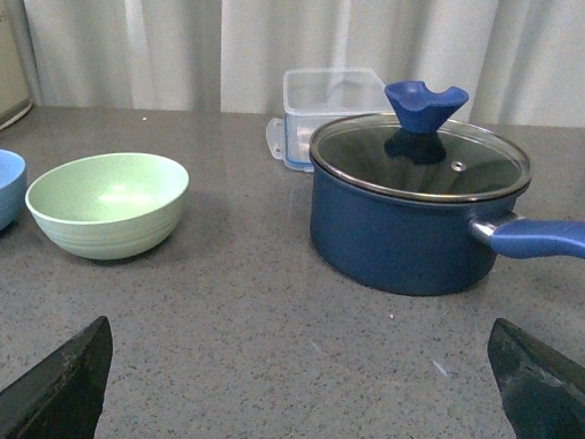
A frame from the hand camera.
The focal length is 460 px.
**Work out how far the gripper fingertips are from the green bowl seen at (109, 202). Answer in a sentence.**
I estimate 365 mm.

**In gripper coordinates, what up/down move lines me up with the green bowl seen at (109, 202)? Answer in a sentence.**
The gripper's vertical error to the green bowl seen at (109, 202), expressed in its own frame, is 127 mm down.

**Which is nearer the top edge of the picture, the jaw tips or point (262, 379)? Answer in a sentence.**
The jaw tips are closer to the top edge than point (262, 379).

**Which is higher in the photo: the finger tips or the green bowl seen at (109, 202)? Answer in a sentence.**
The green bowl seen at (109, 202) is higher in the photo.

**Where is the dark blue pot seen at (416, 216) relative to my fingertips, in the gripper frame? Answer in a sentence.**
It's 97 mm right, 73 mm down and 185 mm forward.

